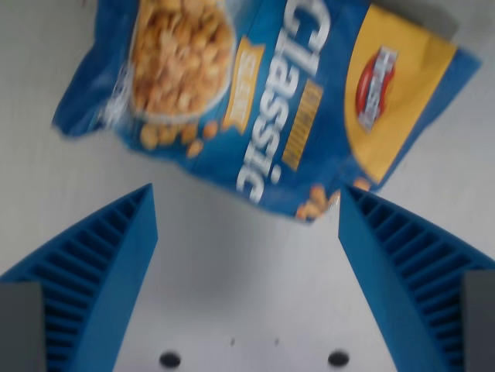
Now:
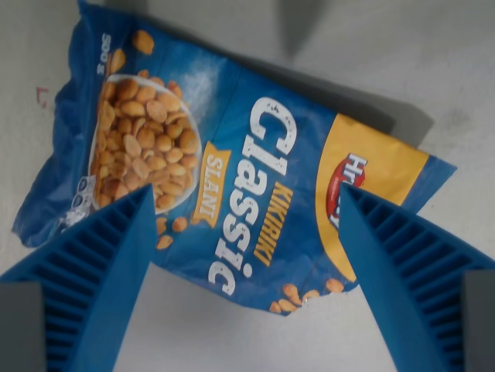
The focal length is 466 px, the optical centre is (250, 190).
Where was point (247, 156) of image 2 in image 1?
[280, 52]
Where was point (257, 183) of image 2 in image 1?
[288, 81]
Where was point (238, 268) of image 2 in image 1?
[266, 174]
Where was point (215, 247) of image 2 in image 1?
[244, 152]
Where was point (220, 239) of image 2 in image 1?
[250, 144]
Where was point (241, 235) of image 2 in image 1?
[270, 138]
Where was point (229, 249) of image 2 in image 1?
[258, 154]
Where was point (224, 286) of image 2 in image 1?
[252, 192]
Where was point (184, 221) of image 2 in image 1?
[215, 125]
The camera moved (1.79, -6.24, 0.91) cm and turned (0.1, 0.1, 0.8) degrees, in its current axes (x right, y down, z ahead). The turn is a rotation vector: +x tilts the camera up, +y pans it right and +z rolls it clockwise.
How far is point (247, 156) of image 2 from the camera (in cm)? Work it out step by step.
In image 1: (280, 52)
Lens distortion: small
Corrected for the turn = (280, 52) rotated by (-0.1, -0.1, -0.8) degrees = (277, 52)
Shift in y = 52 - 156 = -104 px
Pixels from centre = 52 - 190 = -138 px
Depth = (focal length × move down - pixels from centre × move ahead) / shift = (466 × (-6.24) - (-138) × 0.91) / (-104) = (-2907.84 - (-125.58)) / (-104) = -2782.26 / (-104) = 26.8 cm
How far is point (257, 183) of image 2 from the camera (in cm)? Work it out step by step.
In image 1: (288, 81)
Lens distortion: small
Corrected for the turn = (288, 81) rotated by (-0.1, -0.1, -0.8) degrees = (286, 81)
Shift in y = 81 - 183 = -102 px
Pixels from centre = 81 - 190 = -109 px
Depth = (focal length × move down - pixels from centre × move ahead) / shift = (466 × (-6.24) - (-109) × 0.91) / (-102) = (-2907.84 - (-99.19)) / (-102) = -2808.65 / (-102) = 27.5 cm
